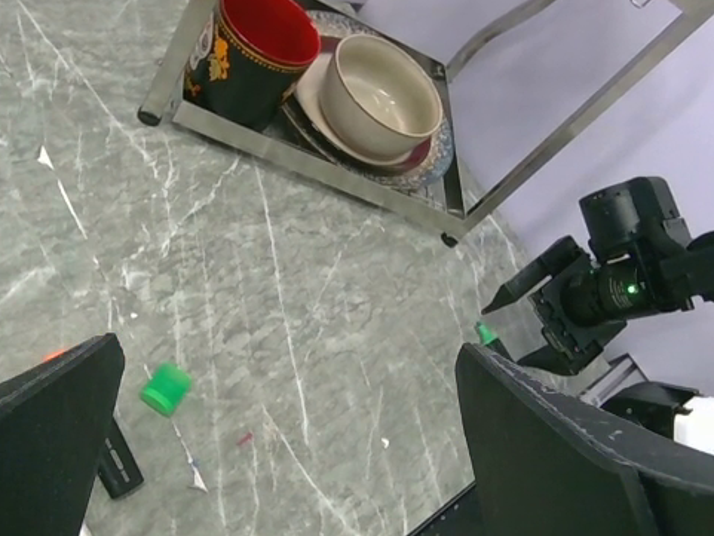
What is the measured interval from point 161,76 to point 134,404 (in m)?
0.30

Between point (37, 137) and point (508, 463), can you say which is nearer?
point (508, 463)

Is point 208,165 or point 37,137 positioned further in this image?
point 208,165

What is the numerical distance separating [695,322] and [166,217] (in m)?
0.68

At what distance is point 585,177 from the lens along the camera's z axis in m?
0.83

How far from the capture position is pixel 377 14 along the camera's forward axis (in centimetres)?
101.1

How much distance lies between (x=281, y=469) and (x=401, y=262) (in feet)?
0.99

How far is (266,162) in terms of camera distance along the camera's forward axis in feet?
2.08

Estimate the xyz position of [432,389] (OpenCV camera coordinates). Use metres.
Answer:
(0.075, 0.122, 0.589)

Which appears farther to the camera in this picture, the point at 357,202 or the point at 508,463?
the point at 357,202

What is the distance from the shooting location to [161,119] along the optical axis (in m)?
0.58

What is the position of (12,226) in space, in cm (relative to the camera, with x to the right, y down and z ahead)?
(-26.4, -3.2, 42.6)

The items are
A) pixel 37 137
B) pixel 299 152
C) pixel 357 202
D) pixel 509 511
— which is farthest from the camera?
pixel 357 202

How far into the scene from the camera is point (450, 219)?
0.72m

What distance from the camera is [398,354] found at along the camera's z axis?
23.19 inches

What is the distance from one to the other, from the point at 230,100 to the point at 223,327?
22.0 centimetres

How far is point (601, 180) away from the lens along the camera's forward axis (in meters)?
0.82

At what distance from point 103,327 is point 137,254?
0.252 ft

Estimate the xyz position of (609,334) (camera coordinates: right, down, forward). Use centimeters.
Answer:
(26.7, 7.1, 63.5)

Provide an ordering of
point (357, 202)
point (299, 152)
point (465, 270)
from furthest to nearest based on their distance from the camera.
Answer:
point (465, 270)
point (357, 202)
point (299, 152)

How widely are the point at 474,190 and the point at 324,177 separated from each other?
309 millimetres

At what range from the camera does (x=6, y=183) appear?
1.453 ft

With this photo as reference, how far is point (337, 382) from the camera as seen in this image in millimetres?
525
